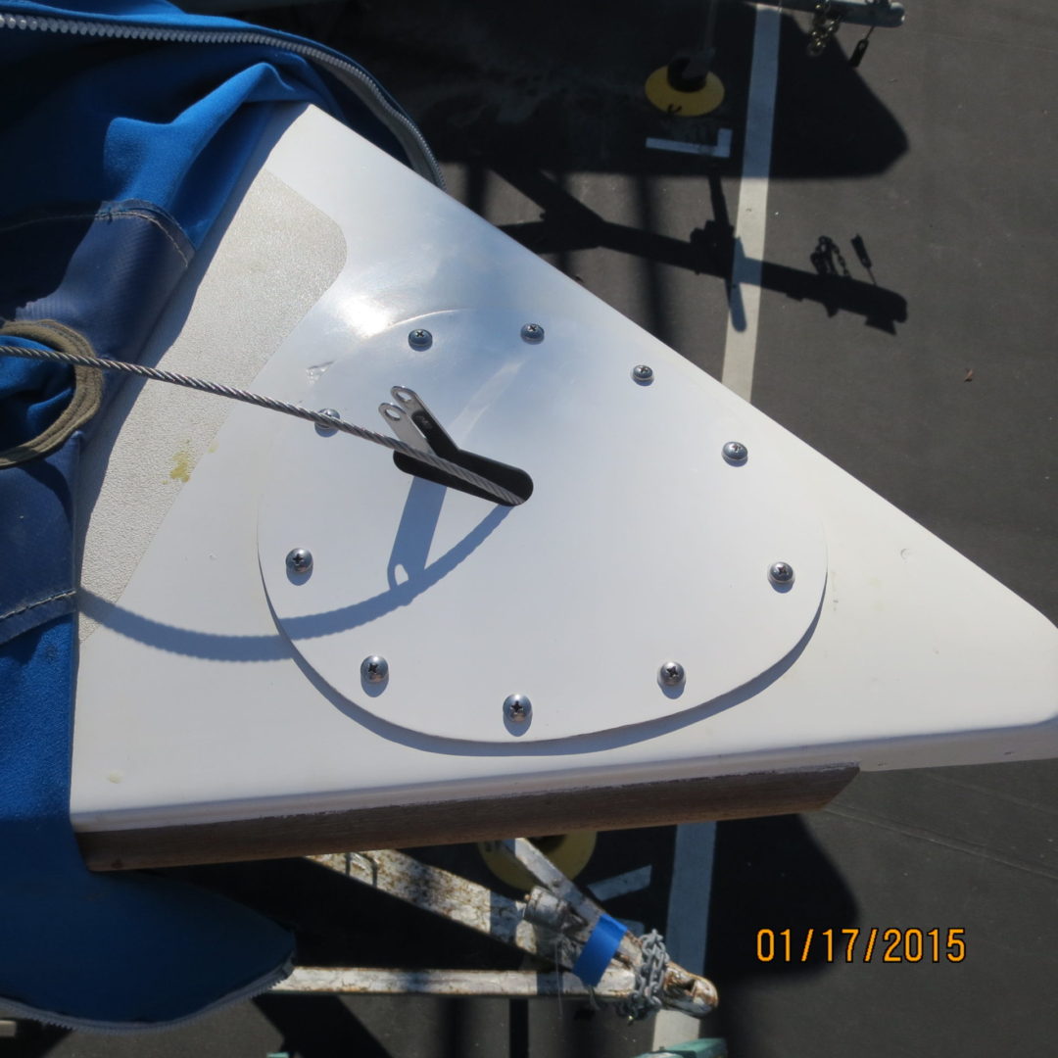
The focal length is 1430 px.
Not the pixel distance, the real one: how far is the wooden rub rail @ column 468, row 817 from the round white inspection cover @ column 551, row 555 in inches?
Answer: 3.7
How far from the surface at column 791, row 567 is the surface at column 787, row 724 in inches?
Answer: 2.1
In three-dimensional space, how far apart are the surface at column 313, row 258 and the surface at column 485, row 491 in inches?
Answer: 4.9
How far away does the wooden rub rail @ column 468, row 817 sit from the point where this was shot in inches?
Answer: 19.4
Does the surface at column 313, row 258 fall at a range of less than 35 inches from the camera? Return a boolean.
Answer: true
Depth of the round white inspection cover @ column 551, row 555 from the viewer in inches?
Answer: 19.6
